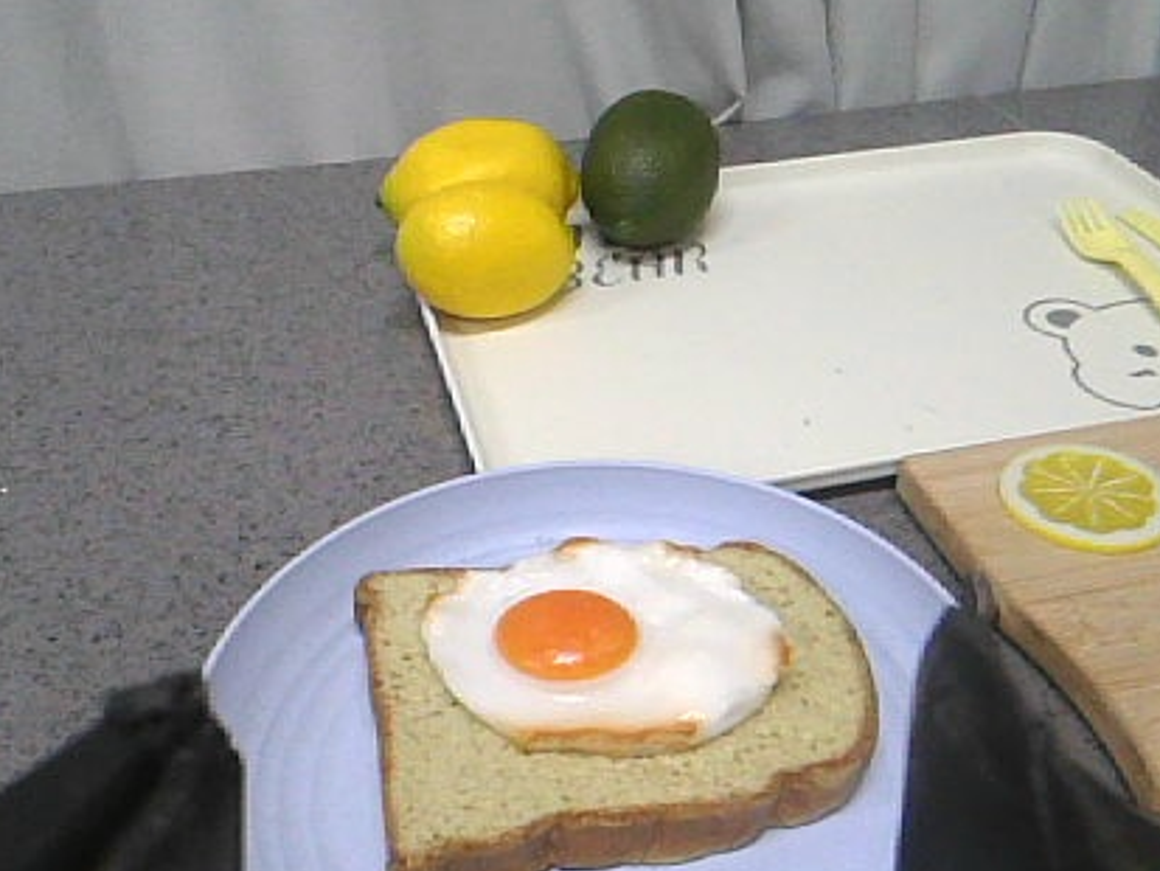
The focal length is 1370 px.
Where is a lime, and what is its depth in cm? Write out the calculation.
Pixel: (650, 155)
Opposite edges: (648, 91), (648, 245)
Span in the image = 245 − 91 = 154 px
True span ≈ 7.2 cm
Depth = focal length × true span ÷ span in the image = 1370 × 7.2 ÷ 154 = 64.1 cm
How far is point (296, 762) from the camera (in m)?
0.384
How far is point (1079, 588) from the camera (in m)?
0.434
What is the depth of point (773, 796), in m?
0.359
